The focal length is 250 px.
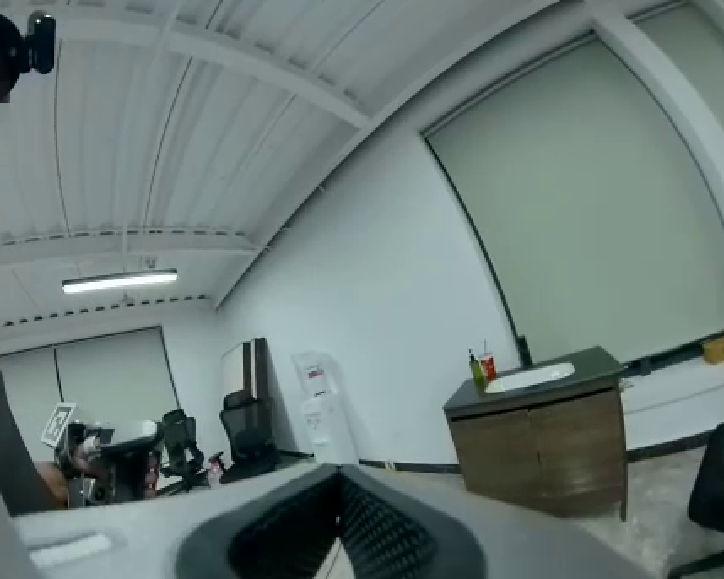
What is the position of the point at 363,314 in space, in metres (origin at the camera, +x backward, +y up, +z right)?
(-2.138, -0.212, 0.016)

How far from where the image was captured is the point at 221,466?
1.754m

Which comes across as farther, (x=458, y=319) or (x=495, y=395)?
(x=458, y=319)

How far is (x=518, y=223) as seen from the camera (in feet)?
5.031

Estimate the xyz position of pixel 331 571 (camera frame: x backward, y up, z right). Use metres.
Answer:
(-0.847, -1.502, -0.131)

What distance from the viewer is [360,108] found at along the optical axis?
1.792 m

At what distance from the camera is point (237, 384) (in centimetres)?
294.1

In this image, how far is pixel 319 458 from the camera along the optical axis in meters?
2.040

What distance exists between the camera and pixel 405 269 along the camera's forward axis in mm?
1888

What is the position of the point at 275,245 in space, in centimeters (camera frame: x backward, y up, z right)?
(-297.1, 54.8, -102.1)

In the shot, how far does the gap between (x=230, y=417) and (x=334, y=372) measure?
3.986 ft

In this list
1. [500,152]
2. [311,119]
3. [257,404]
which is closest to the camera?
[500,152]

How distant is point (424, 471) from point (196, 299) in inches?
173.46

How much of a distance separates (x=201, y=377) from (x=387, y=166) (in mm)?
4032

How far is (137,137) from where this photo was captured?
1.261 meters

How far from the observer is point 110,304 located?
282.6 centimetres

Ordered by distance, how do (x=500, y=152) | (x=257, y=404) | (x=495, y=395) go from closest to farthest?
(x=495, y=395) → (x=500, y=152) → (x=257, y=404)

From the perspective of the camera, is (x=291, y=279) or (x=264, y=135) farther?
(x=291, y=279)

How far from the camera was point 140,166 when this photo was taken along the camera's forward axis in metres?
1.464

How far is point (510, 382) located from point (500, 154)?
4.790 feet

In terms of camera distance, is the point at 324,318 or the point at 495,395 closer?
the point at 495,395

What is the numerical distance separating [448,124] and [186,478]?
4.542 meters

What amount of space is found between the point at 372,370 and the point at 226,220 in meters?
2.191
